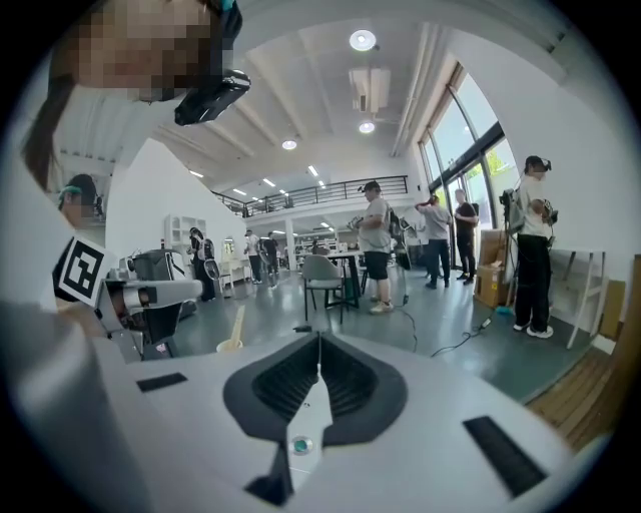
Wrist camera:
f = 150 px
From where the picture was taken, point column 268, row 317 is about 1.977 metres away.
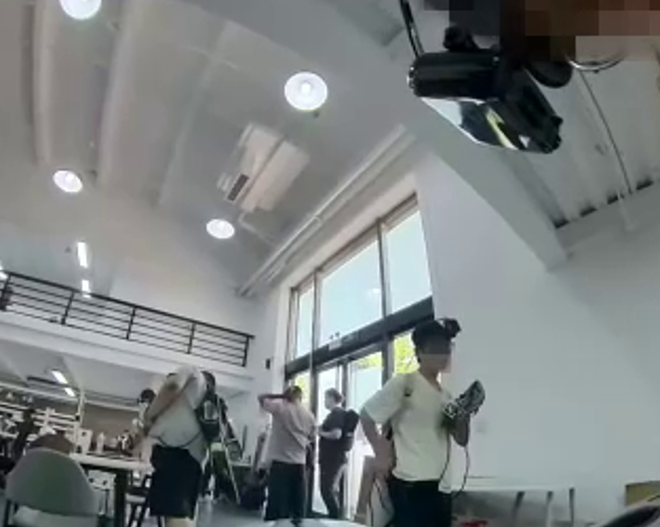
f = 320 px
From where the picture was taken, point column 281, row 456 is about 2.660 metres away.
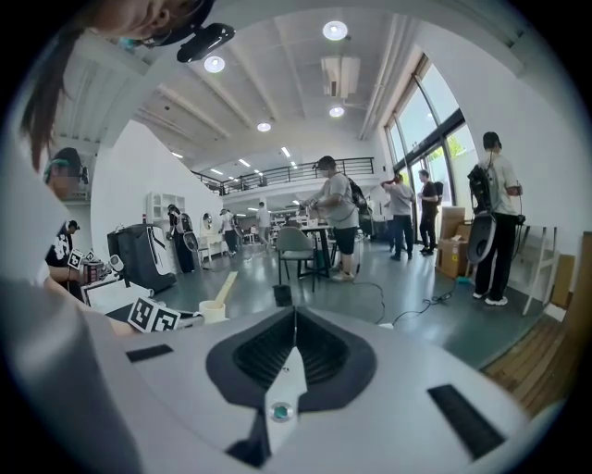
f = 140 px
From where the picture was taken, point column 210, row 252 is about 3.910 metres away.
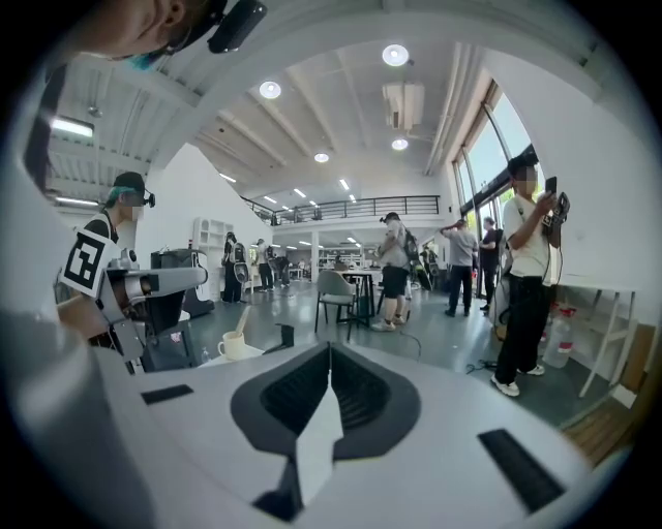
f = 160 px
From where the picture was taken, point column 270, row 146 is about 5.843 metres away.
